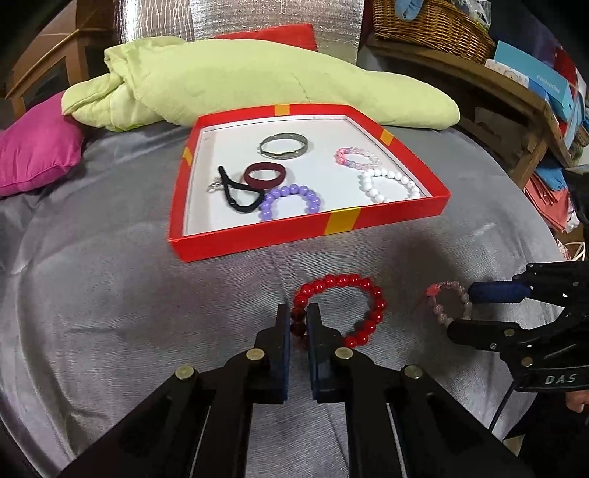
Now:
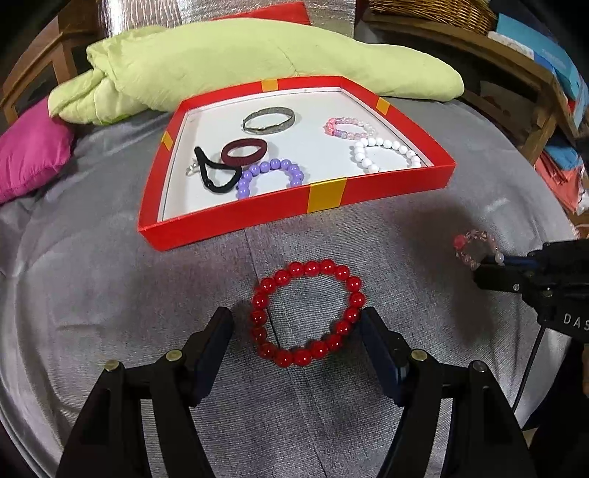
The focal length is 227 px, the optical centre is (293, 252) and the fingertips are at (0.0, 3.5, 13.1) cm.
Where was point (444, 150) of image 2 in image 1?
[441, 182]
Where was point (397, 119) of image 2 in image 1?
[399, 151]
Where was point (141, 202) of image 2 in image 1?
[169, 215]
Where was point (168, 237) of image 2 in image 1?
[196, 250]
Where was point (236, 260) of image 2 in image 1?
[262, 274]
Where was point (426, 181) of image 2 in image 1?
[424, 209]
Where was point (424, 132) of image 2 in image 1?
[423, 164]
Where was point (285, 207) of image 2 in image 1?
[305, 230]
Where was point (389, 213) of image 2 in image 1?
[393, 237]
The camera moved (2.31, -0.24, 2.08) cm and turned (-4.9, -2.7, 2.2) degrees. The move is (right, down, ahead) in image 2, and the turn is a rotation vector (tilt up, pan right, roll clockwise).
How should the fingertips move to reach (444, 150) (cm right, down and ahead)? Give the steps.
Same point in image 1: (441, 182)
Lens distortion: too large to triangulate
Depth ~ 16.0 cm
Right of the camera ~ 14.0 cm
Down from the camera ~ -9.5 cm
Offset = (right, down, depth) - fingertips = (14.0, -9.5, 16.0) - (0.0, 3.5, 13.1) = (14.0, -13.0, 2.9) cm
Between the fingers? no
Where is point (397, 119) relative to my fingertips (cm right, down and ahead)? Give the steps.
Same point in image 1: (399, 151)
Lens distortion: too large to triangulate
Depth ~ 21.3 cm
Right of the camera ~ 12.2 cm
Down from the camera ~ -15.7 cm
Offset = (right, down, depth) - fingertips = (12.2, -15.7, 21.3) - (0.0, 3.5, 13.1) = (12.2, -19.2, 8.2) cm
Between the fingers? no
